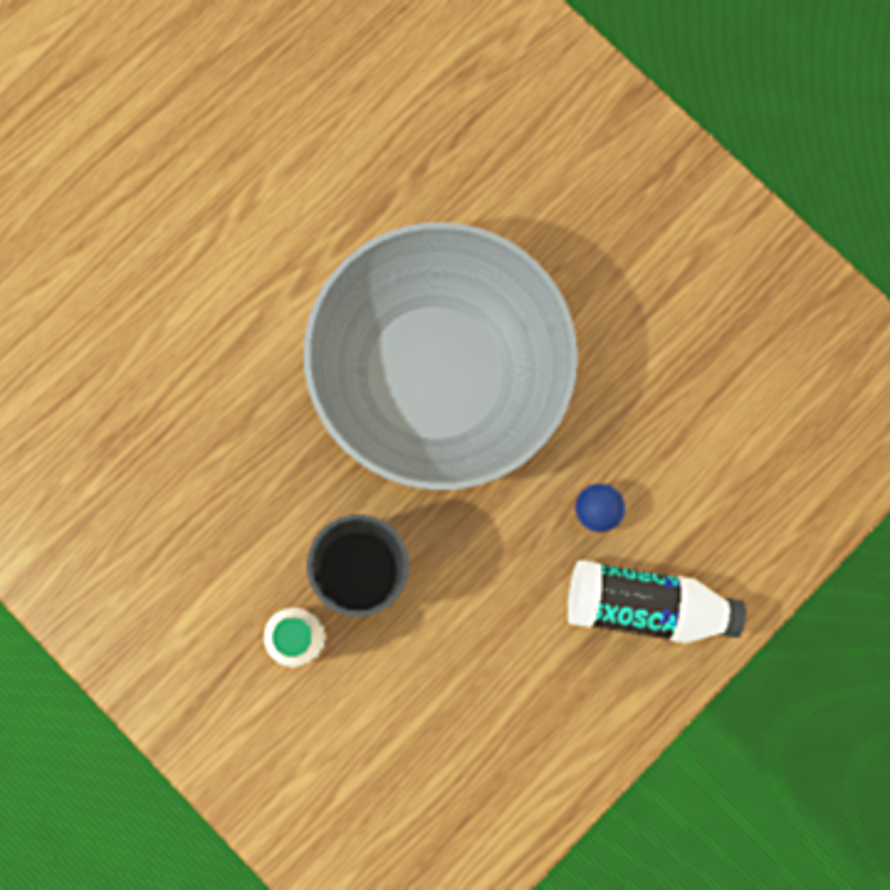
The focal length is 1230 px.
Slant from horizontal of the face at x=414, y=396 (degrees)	0°
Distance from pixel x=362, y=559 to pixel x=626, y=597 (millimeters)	211mm
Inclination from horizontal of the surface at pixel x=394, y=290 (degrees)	45°
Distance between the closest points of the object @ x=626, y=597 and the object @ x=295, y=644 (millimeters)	194mm
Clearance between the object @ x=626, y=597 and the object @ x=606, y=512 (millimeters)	25mm
